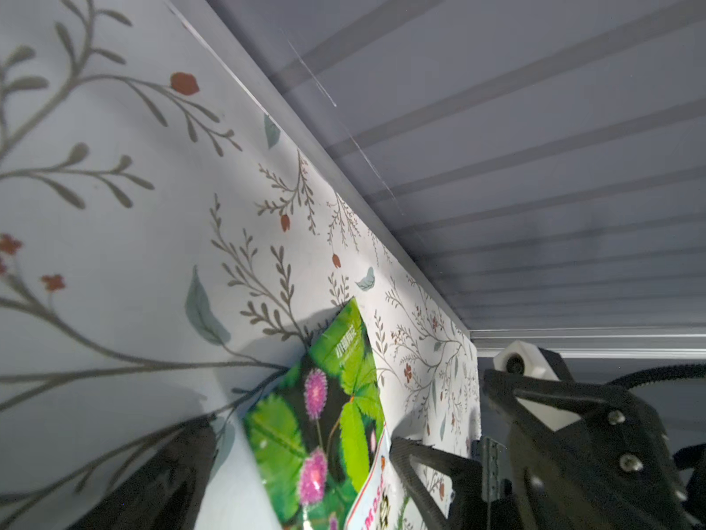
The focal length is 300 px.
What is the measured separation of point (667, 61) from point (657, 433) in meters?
0.164

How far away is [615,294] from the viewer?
0.359 meters

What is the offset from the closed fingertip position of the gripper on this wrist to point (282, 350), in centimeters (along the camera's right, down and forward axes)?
(-3.2, -1.5, 3.7)

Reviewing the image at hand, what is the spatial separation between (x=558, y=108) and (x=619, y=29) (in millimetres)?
39

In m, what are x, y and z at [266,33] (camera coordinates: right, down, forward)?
(-0.044, -0.110, 0.151)

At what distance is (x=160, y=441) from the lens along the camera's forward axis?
0.289ft

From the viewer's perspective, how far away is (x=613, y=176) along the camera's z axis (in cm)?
20.4

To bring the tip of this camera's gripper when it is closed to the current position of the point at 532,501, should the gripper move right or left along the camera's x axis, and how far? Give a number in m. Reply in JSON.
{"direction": "right", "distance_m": 0.049}

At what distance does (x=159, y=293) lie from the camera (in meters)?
0.092

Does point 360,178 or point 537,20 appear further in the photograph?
point 360,178

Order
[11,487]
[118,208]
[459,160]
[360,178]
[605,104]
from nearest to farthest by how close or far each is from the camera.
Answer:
[11,487] → [118,208] → [605,104] → [459,160] → [360,178]

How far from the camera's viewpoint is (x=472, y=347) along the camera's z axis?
47.5cm

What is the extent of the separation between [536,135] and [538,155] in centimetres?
1.7

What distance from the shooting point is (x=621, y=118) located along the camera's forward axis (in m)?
0.168

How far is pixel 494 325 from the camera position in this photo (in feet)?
1.730

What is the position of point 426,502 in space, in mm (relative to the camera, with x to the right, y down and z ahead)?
(48, 145, 194)

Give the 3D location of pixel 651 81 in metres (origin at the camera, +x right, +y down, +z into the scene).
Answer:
(0.151, -0.087, 0.149)

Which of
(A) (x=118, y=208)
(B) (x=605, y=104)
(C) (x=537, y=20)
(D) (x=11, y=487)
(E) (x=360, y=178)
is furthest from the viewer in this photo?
(E) (x=360, y=178)

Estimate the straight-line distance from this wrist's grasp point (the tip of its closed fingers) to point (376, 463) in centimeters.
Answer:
11.3

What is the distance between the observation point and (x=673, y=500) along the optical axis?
116mm

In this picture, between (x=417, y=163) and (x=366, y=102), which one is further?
(x=417, y=163)

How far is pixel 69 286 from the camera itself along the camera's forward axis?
0.246 feet

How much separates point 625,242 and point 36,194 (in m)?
0.377

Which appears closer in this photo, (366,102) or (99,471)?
(99,471)

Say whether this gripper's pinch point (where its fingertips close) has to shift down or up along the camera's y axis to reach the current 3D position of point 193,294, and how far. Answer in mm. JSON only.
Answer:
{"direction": "up", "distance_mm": 41}

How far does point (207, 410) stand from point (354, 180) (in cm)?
18.5

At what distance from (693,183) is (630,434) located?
177mm
